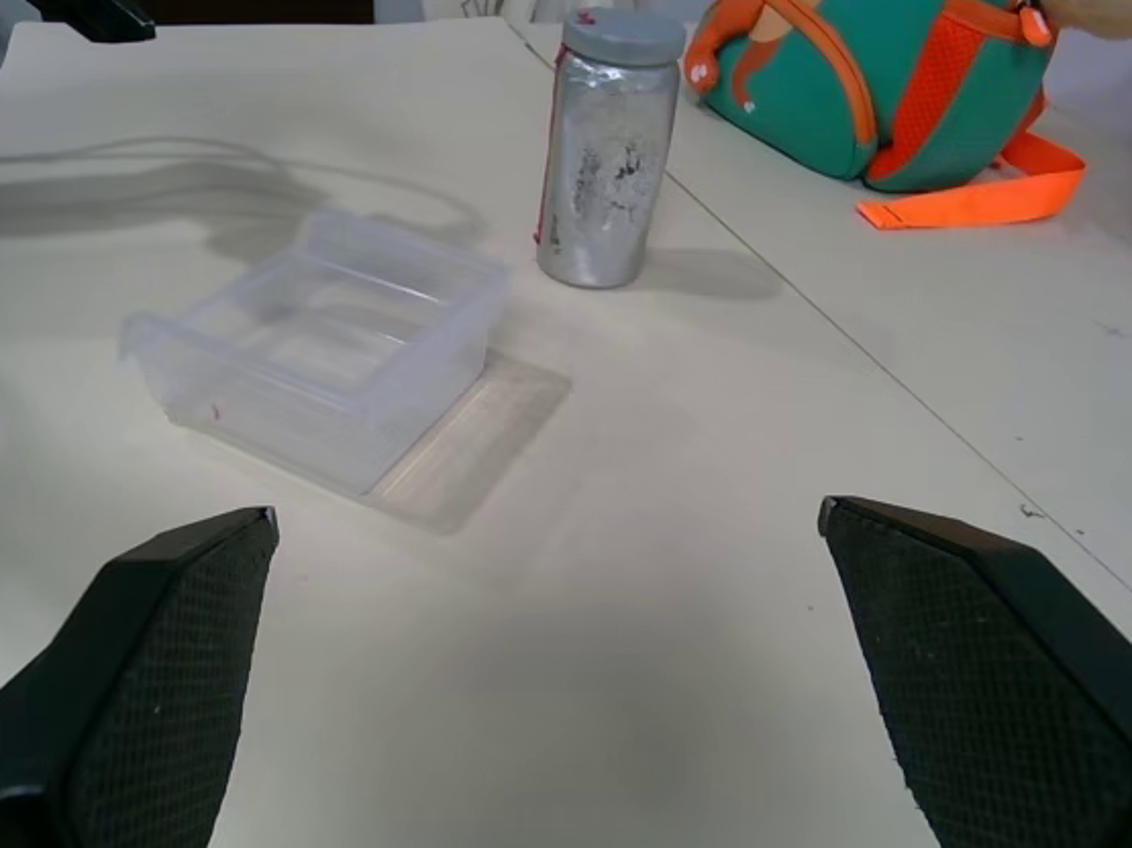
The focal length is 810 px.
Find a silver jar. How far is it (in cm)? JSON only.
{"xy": [619, 76], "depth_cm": 33.2}
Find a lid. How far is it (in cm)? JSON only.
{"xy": [614, 35], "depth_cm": 32.5}
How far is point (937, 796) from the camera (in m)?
0.077
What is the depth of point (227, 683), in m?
0.084
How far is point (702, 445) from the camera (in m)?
0.315
